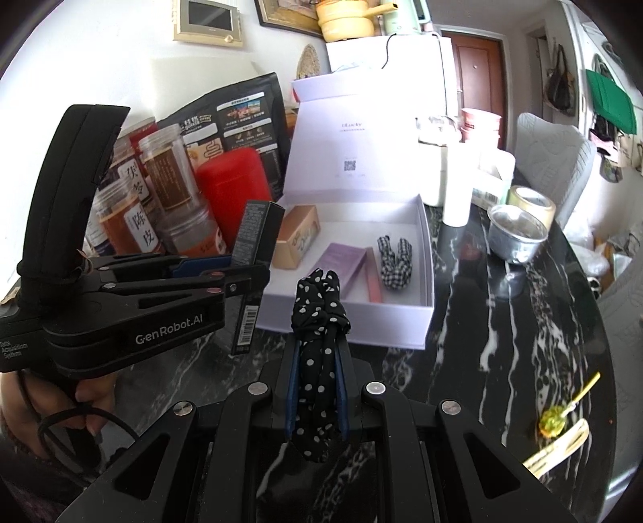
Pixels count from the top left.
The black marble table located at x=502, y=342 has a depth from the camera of 7.6 inches.
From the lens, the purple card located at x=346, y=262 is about 11.4 inches away.
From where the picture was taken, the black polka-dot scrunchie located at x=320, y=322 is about 4.4 inches away.
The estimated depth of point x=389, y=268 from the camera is 10.2 inches.
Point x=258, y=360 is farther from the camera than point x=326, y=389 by 5.8 inches.
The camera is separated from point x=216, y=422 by 2.4 inches.
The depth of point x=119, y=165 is 8.7 inches.
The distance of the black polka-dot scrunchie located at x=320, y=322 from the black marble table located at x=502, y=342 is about 8.4 inches.
